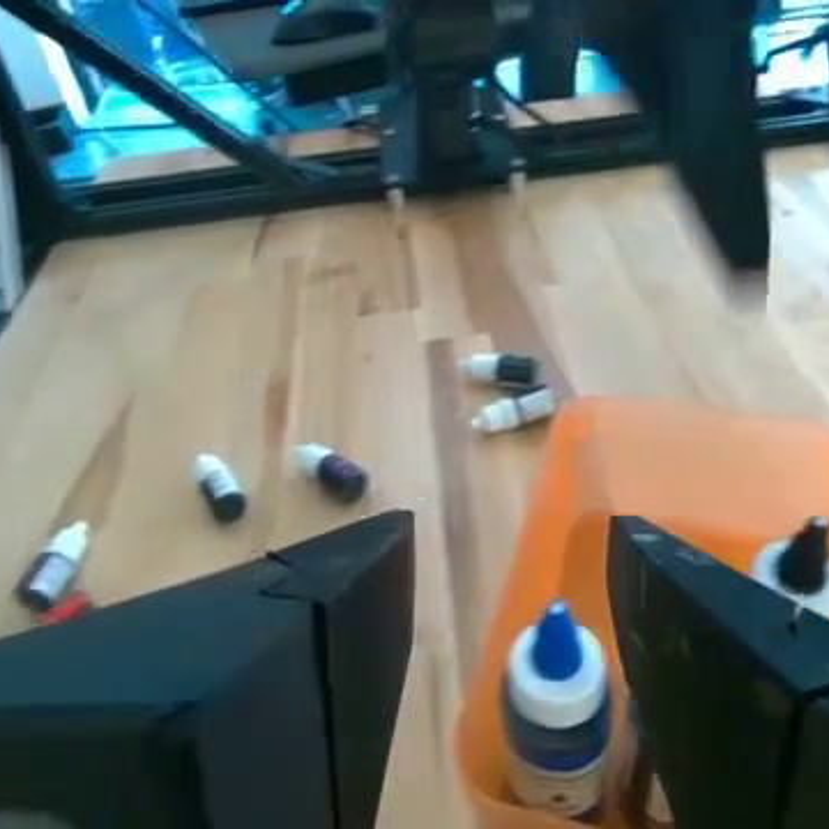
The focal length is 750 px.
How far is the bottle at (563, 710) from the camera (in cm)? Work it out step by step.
True span ≈ 3.0 cm
Edge pixels: (503, 710), (609, 710)
Span in the image = 609 − 503 = 106 px
Distance from the camera = focal length × true span ÷ span in the image = 750 × 3.0 ÷ 106 = 21.2 cm
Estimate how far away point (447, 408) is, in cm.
43.7
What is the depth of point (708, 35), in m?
0.146
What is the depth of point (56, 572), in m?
0.354
